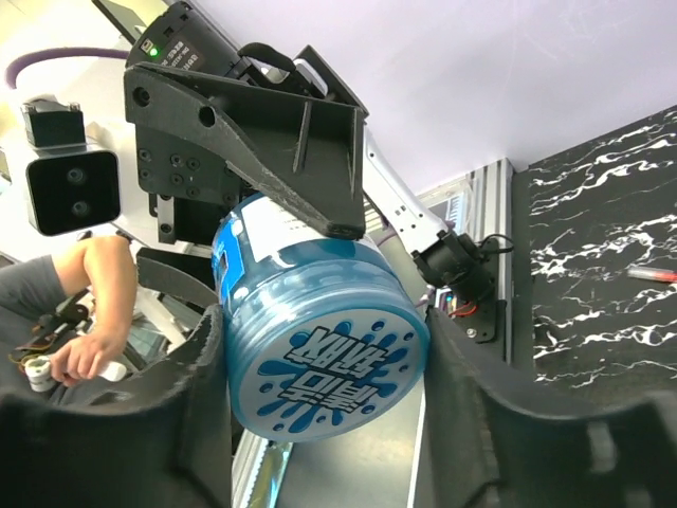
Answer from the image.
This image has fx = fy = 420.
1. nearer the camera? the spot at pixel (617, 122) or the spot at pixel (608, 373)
the spot at pixel (608, 373)
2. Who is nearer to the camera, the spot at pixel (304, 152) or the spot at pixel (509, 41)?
the spot at pixel (304, 152)
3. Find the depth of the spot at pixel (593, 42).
62.8 cm
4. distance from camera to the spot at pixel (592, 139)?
71.2 cm
